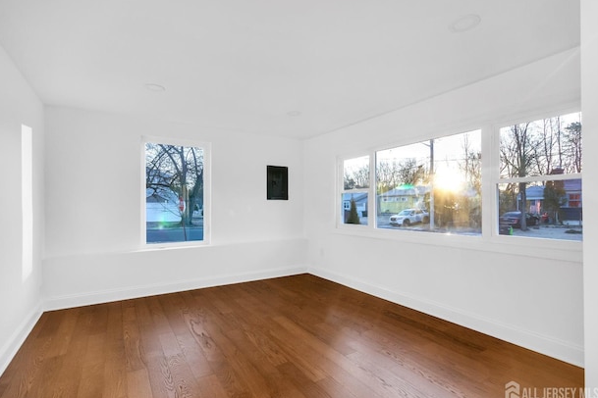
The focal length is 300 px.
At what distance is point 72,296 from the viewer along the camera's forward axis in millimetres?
3578

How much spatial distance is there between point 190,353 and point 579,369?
9.96ft

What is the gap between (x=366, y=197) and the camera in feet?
14.5

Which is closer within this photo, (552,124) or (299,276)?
(552,124)

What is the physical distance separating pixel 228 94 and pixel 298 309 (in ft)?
8.50

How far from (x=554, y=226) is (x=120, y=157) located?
485cm

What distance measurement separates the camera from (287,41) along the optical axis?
2.20 metres

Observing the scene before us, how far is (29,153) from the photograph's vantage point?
303cm

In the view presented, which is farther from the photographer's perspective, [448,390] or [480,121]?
[480,121]

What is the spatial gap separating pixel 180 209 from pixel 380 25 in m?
3.65

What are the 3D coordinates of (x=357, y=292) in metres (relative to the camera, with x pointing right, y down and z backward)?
(0.83, 1.33, -4.20)

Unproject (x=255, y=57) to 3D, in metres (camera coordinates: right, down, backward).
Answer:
(-0.35, -1.16, -2.42)

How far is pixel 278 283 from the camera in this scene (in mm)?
4672

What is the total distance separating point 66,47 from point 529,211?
4074 millimetres

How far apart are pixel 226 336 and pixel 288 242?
260 cm

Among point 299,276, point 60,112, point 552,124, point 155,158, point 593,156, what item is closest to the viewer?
point 593,156

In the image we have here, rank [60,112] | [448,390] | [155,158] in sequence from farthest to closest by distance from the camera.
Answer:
[155,158], [60,112], [448,390]

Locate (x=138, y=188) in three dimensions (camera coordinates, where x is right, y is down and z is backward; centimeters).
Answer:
(-223, -14, -409)

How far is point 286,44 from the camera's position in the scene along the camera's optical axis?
7.35ft

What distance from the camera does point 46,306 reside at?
135 inches

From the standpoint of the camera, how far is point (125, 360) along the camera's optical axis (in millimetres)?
2350

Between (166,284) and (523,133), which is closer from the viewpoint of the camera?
(523,133)

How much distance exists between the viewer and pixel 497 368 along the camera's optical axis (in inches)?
89.8
